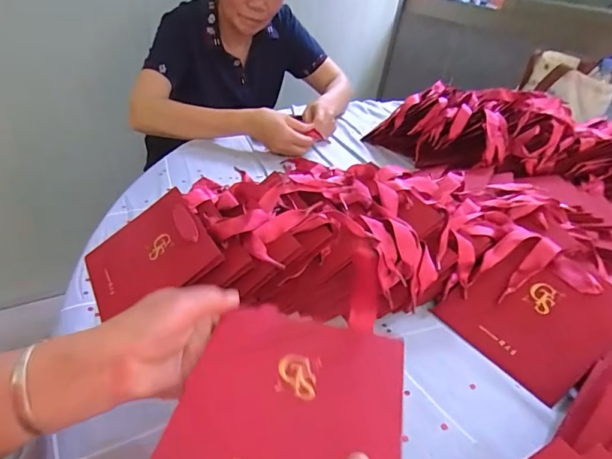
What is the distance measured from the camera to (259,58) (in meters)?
1.123

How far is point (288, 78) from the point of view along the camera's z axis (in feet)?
3.863

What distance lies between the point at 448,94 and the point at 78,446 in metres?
0.907

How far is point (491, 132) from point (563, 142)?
0.425 ft

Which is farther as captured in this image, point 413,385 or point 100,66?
point 100,66

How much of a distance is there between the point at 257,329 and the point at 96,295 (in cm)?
22.9

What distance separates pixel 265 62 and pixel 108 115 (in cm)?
53.3

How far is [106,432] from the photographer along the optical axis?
323mm

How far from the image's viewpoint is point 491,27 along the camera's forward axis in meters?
1.575

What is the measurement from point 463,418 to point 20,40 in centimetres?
69.0

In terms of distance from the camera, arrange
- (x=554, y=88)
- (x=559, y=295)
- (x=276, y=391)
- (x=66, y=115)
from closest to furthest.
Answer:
(x=276, y=391) < (x=559, y=295) < (x=66, y=115) < (x=554, y=88)

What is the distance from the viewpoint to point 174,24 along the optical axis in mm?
940

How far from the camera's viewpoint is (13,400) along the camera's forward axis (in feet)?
0.894

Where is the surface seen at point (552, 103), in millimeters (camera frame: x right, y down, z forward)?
(436, -224, 802)

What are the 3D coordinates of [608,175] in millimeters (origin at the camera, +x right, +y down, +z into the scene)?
(496, -89, 752)

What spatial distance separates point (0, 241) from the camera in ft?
2.983

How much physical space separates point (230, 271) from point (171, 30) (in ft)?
2.482

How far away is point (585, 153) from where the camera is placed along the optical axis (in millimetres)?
757

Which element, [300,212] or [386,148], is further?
[386,148]

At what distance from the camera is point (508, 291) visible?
1.608ft

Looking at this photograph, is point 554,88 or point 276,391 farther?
point 554,88

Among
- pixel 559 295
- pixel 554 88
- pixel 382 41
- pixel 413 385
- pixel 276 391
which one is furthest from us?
pixel 382 41

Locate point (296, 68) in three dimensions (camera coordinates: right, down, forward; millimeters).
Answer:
(-30, -443, 1164)
